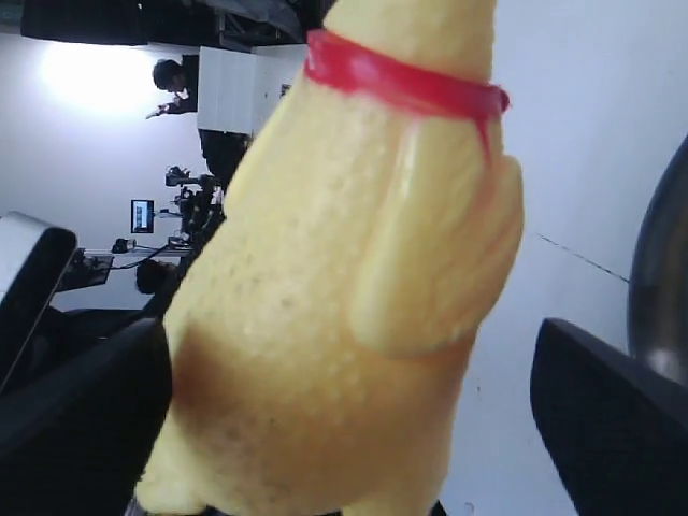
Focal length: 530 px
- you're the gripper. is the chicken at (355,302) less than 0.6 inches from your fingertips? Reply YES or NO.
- NO
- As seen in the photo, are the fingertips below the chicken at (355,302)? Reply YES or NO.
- YES
